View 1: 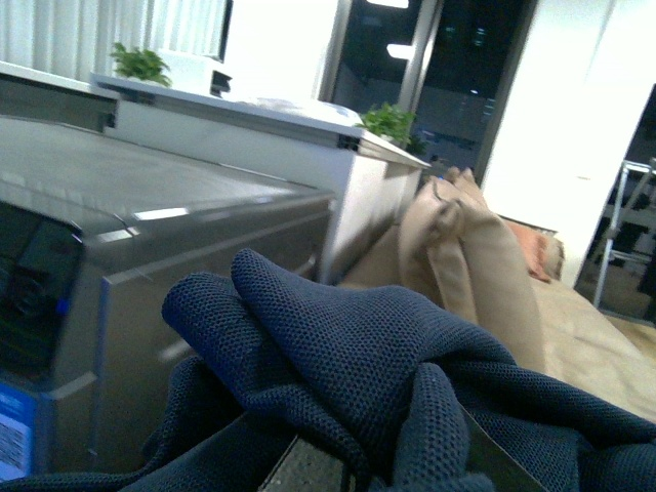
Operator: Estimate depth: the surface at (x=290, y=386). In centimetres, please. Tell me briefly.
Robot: Somewhere near 7.1 centimeters.
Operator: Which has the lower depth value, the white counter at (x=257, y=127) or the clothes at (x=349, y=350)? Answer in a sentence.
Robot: That's the clothes.
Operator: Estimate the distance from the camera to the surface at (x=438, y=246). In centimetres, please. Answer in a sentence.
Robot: The camera is 50.1 centimeters from the surface at (x=438, y=246).
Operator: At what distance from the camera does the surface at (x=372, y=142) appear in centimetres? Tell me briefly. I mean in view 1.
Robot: Maybe 81.4 centimeters.
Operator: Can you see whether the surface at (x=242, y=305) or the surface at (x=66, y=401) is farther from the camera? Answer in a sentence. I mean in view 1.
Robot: The surface at (x=66, y=401) sits farther back.
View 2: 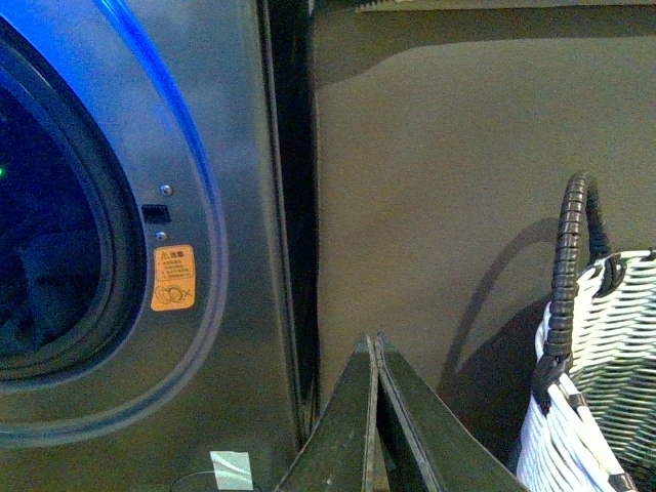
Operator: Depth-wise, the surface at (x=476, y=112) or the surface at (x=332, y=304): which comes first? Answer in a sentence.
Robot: It's the surface at (x=476, y=112).
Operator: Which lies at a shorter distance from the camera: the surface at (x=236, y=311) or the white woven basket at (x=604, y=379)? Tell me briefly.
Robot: the surface at (x=236, y=311)
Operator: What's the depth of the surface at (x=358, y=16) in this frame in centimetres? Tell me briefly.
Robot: Roughly 24.8 centimeters from the viewpoint.
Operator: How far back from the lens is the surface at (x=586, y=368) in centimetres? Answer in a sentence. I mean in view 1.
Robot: The camera is 116.0 centimeters from the surface at (x=586, y=368).
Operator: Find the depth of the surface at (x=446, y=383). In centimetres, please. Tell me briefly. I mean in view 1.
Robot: Depth: 7.2 centimeters.
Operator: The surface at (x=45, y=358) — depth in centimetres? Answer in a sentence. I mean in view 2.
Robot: It's roughly 38.6 centimeters from the lens.
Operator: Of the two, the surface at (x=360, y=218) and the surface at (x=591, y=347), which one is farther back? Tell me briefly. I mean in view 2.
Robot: Looks like the surface at (x=591, y=347).
